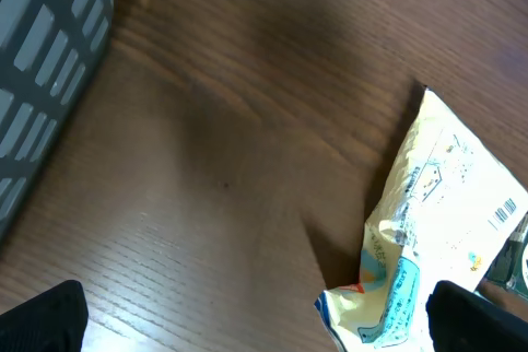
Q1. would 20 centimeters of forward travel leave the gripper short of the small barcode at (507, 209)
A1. No.

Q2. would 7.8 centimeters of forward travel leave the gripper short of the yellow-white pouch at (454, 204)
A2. Yes.

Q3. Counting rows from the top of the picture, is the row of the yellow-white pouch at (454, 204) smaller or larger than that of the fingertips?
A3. Smaller.

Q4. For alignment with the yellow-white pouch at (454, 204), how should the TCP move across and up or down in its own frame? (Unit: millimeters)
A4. Right 141 millimeters; down 55 millimeters.

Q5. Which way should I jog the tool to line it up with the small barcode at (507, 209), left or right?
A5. Right.

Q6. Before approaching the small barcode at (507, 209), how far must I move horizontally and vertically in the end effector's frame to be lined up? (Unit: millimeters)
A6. Right 191 millimeters; down 67 millimeters.

